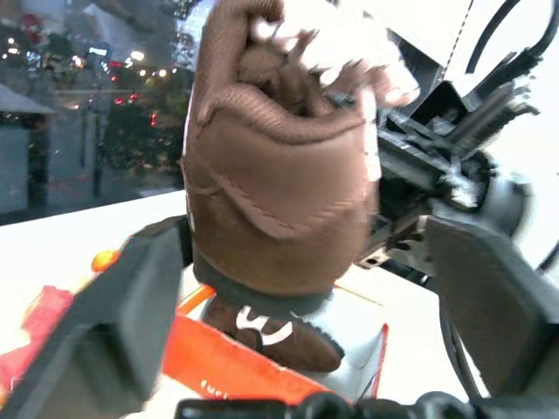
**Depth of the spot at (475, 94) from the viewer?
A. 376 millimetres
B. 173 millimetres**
B

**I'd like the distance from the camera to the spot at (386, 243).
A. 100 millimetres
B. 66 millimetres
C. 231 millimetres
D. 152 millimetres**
D

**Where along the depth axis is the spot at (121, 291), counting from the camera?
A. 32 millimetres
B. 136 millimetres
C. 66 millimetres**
C

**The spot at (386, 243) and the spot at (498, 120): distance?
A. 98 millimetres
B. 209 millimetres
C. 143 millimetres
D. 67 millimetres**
D

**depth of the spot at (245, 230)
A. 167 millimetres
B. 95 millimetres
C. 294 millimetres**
B

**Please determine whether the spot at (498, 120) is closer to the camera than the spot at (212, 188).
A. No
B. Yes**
A

